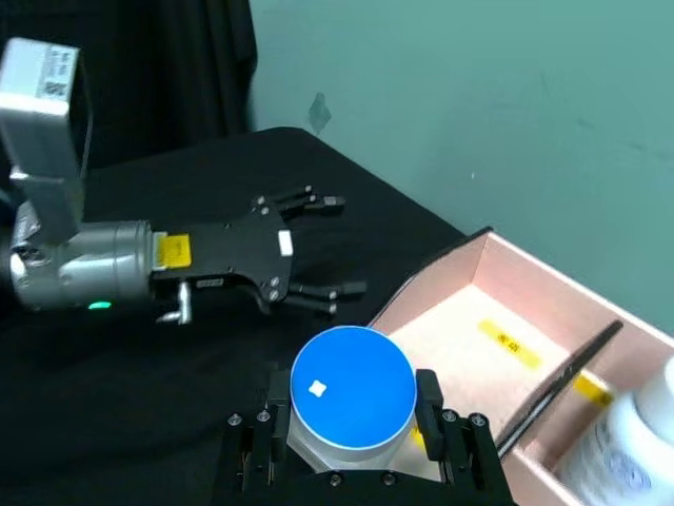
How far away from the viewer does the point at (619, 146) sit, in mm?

Roughly 373 mm.

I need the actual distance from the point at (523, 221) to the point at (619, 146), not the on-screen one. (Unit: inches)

That's roughly 5.2 in.

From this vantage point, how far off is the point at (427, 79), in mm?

Around 524 mm.

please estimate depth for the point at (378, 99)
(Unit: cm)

Somewhere near 60.8 cm.

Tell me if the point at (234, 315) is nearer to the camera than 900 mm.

Yes

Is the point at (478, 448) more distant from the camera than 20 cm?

No

